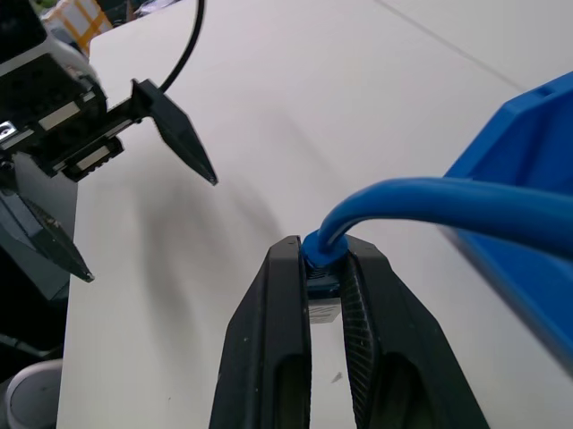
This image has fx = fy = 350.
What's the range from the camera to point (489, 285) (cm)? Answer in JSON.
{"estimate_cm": 19.4}
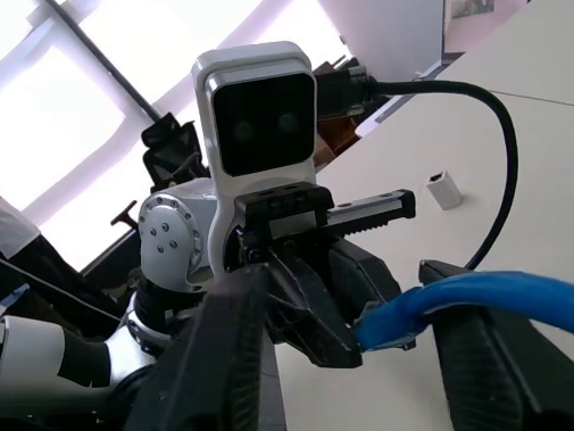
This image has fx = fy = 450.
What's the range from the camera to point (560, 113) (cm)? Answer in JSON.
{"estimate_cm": 43.7}
